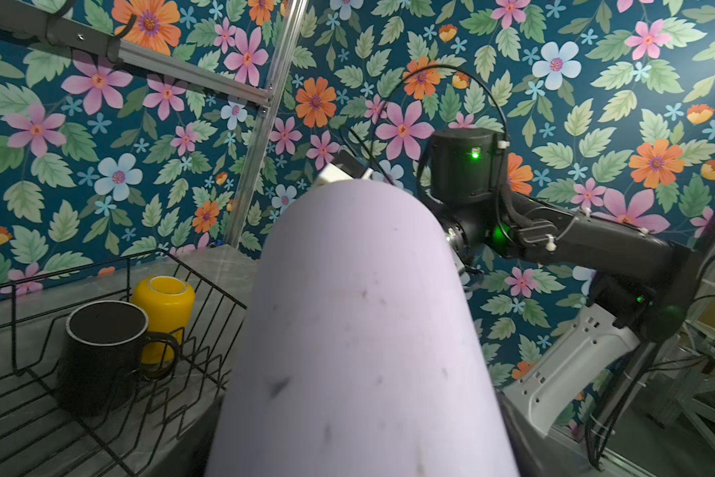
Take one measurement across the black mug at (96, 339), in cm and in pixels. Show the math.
True size: about 11.9 cm
Edges: (77, 309), (132, 394)
Size in pixels = sqrt((132 - 77)^2 + (394 - 309)^2) = 101 px
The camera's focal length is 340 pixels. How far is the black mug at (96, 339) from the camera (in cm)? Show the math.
Distance from the camera = focal length * true size / size in pixels = 340 * 11.9 / 101 = 40.1 cm
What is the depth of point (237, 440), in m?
0.064
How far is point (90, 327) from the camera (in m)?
0.381
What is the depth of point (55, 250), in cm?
58.4
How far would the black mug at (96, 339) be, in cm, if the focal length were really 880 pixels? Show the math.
Distance from the camera = focal length * true size / size in pixels = 880 * 11.9 / 101 = 103.7 cm
